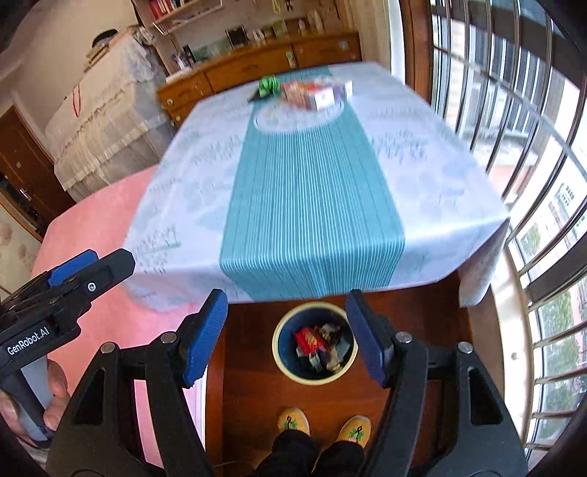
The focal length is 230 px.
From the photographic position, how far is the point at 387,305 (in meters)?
0.80

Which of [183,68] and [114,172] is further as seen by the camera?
[114,172]

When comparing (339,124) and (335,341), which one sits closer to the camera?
(339,124)

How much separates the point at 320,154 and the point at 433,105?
93.5cm

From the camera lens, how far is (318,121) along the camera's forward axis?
415 mm

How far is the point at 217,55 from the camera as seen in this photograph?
3.809 ft

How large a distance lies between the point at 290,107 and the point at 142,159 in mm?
1397

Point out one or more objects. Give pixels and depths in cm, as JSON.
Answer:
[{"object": "colourful carton", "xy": [312, 93], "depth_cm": 41.5}, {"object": "table", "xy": [440, 190], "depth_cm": 26.0}, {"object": "red wrapper", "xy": [309, 338], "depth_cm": 68.0}, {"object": "round bin", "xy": [281, 363], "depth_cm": 57.7}]

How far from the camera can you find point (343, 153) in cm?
34.3

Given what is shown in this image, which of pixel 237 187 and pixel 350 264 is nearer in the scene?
pixel 350 264

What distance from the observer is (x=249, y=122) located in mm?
488

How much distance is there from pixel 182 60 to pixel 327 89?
1.25m

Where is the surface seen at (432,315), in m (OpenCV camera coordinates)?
(0.577, 0.334, 0.716)

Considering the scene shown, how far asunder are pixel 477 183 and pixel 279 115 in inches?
16.76

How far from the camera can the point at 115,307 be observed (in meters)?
0.48

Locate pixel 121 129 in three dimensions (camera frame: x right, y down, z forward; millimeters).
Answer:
(-1137, -698, 1116)

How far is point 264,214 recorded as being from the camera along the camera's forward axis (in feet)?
1.03

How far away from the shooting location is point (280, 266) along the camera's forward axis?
27.0 centimetres
